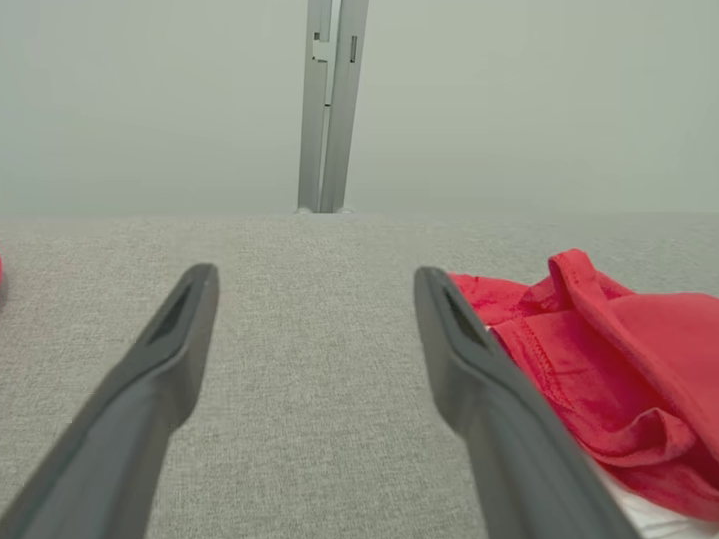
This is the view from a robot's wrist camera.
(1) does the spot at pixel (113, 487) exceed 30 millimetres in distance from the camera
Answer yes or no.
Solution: yes
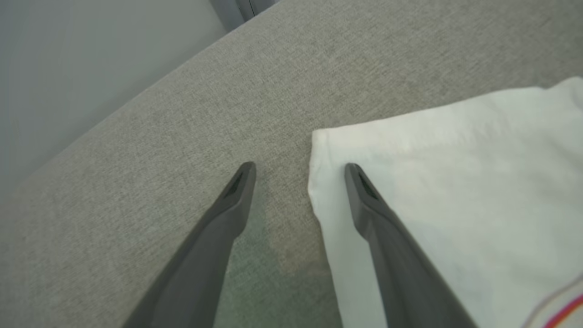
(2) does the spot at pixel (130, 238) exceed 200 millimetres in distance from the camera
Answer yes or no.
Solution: no
